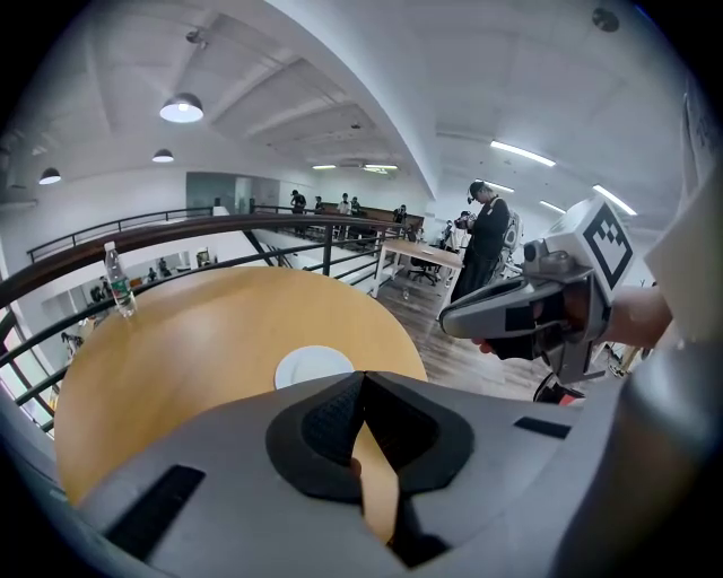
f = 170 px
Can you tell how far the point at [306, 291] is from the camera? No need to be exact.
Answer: 0.6 metres
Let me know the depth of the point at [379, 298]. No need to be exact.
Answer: 2.3 metres
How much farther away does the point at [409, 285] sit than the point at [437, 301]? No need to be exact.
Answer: 0.4 metres
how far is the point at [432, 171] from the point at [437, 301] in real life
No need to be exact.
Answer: 3.6 metres
